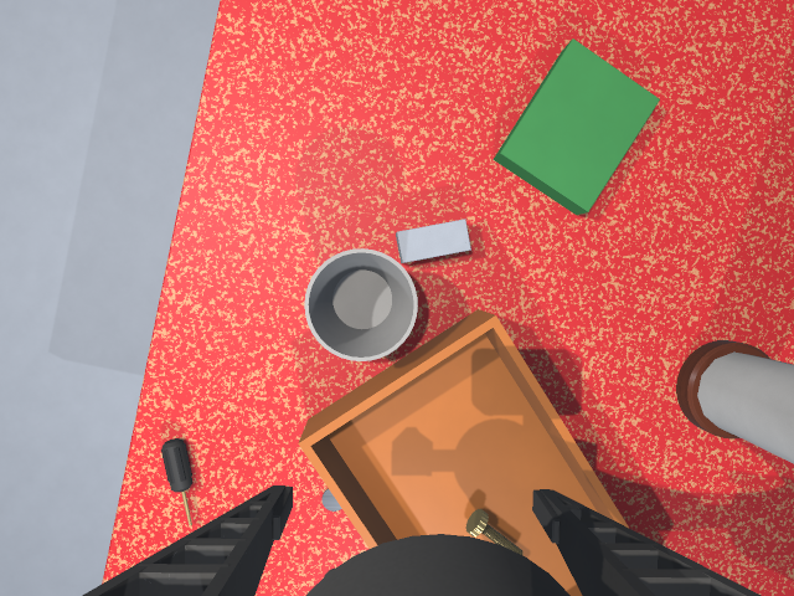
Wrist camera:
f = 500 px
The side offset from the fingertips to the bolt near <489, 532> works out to 0.085 metres right.
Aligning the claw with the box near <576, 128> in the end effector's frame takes 0.156 metres right and 0.193 metres up.
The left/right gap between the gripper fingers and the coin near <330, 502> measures 0.060 metres left.
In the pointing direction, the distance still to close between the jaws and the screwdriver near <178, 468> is 0.280 metres.
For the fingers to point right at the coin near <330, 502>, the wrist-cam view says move down.
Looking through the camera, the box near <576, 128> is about 0.435 metres away.
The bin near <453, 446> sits 0.322 metres from the gripper's fingertips.
